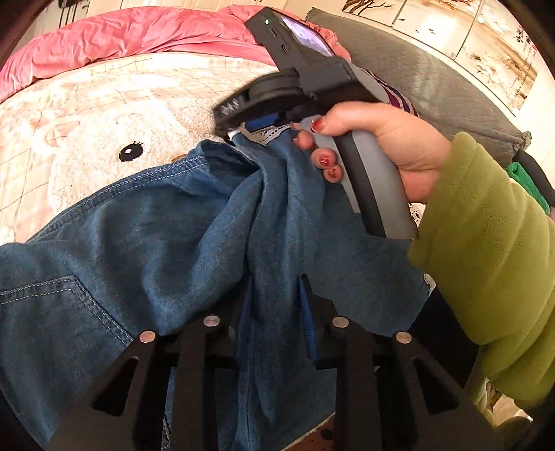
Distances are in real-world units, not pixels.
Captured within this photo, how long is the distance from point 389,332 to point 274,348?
11.3 cm

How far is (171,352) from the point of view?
6.1 cm

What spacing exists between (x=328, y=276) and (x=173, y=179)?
0.398 ft

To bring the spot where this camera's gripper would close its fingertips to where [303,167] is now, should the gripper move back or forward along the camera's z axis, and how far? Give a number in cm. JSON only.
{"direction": "forward", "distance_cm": 3.9}

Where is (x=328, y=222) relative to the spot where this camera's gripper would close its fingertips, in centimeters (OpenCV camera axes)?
(4.4, -4.0, 4.1)

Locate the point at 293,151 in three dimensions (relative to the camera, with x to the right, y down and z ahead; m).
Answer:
(0.016, -0.069, 0.181)

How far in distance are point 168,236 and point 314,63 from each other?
13.0 centimetres

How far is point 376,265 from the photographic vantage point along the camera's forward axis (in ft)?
0.568

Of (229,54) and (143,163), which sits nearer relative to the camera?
(143,163)

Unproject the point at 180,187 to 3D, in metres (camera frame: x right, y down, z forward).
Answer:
(-0.059, -0.026, 0.123)

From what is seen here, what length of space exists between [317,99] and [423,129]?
6.8 centimetres

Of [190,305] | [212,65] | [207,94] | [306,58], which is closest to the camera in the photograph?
[190,305]

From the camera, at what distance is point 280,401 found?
87mm

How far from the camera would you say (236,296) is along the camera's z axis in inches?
3.76

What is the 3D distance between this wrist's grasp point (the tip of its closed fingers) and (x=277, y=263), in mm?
17

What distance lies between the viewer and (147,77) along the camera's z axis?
0.885 feet

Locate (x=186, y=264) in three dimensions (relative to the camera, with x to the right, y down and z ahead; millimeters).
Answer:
(-44, 18, 98)

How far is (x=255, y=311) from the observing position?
10.5 cm

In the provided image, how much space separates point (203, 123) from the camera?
0.734 feet

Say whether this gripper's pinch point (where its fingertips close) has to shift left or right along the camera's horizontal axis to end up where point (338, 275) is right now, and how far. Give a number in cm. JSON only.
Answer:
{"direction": "right", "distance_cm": 4.6}

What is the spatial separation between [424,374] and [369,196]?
118 mm

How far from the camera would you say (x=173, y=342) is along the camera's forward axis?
67 mm

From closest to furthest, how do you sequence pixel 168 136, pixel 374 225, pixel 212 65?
pixel 374 225 → pixel 168 136 → pixel 212 65

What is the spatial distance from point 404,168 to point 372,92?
2.11 inches

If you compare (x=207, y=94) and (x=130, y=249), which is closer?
(x=130, y=249)

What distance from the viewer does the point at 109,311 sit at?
0.069 m

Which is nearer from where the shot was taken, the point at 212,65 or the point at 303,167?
the point at 303,167
